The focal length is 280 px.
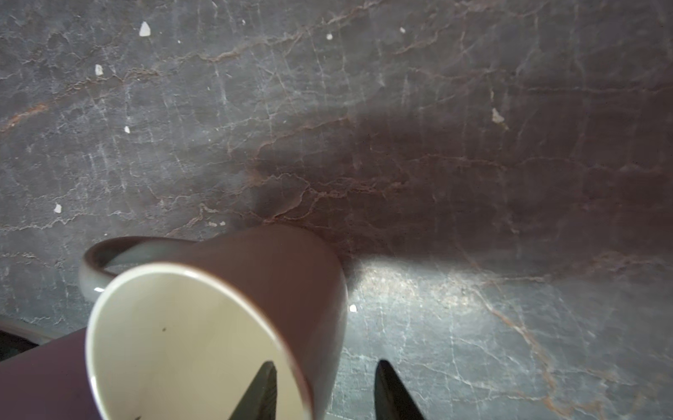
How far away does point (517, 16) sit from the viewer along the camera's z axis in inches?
5.44

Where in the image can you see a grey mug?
(272, 277)

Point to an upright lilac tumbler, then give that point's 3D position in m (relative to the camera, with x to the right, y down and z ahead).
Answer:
[10, 397], at (-0.115, 0.062, 0.092)

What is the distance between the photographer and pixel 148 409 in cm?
10.1

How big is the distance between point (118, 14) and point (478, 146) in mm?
240

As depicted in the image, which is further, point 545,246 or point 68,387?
point 545,246

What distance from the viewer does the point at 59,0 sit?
19.5cm

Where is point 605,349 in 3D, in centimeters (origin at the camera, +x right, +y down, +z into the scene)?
(13.6, 6.7, 15.0)

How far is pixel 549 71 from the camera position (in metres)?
0.138

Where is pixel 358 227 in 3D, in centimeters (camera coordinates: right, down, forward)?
(1.3, 1.0, 17.0)

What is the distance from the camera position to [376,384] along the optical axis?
0.091 m

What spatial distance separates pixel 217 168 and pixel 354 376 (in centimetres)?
15.7

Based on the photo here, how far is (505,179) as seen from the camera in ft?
0.488

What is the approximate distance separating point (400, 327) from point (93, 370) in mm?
148

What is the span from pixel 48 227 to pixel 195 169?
0.538ft

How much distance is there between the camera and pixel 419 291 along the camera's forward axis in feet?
0.548

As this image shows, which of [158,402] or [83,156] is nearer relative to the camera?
[158,402]

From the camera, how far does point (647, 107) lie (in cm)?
13.3

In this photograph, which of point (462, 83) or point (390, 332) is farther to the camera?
point (390, 332)
